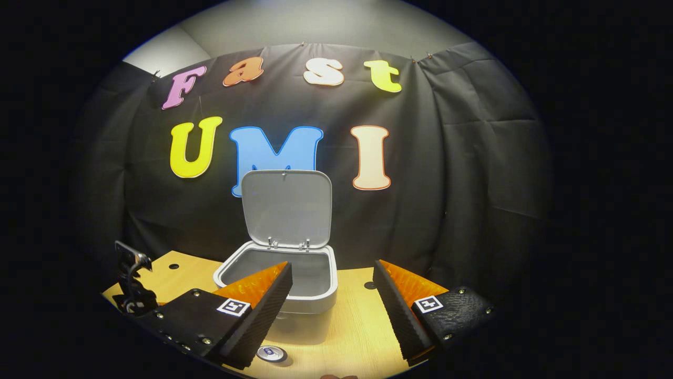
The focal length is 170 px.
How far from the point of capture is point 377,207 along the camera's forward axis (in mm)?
679

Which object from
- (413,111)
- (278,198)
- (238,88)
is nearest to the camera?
(278,198)

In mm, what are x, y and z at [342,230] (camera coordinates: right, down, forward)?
(41, 168, 668)

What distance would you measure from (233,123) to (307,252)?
0.616 m

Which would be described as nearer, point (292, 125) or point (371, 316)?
point (371, 316)

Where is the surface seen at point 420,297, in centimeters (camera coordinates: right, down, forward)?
(5.5, 7.3, 7.5)

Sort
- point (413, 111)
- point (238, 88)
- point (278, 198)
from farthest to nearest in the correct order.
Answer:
point (413, 111)
point (238, 88)
point (278, 198)

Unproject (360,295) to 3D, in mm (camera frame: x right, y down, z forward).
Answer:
(98, 402, 487)

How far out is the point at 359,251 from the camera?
0.694 meters

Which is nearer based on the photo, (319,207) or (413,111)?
(319,207)

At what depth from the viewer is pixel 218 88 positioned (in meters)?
0.497

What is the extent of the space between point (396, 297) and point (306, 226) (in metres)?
0.286

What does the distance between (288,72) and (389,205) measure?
0.804 metres

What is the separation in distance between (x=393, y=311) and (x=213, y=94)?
0.952 metres

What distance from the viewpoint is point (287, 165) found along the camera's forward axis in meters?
0.597

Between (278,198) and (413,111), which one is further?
(413,111)

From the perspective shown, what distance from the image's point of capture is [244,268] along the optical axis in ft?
0.924

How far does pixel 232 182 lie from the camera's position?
0.576 m

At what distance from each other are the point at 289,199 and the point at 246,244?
6.01 inches

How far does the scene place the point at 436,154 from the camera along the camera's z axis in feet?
2.191

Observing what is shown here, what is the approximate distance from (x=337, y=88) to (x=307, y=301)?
2.569 feet

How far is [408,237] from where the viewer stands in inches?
28.23

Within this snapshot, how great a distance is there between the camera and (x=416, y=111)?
0.637 meters
